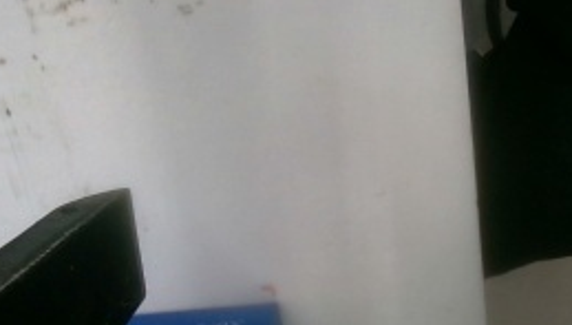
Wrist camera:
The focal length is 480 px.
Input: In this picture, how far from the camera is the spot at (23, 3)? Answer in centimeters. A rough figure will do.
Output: About 31 centimeters.
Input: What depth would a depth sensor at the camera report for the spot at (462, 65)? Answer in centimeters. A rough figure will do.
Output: About 28 centimeters.
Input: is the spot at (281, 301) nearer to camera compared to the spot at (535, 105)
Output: Yes.
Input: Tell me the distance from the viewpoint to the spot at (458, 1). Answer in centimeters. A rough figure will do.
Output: About 28 centimeters.
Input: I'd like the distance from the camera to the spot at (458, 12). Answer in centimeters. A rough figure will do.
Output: About 28 centimeters.
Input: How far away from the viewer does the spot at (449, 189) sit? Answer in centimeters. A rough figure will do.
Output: About 30 centimeters.
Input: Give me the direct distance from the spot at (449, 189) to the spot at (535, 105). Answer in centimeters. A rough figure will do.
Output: About 15 centimeters.
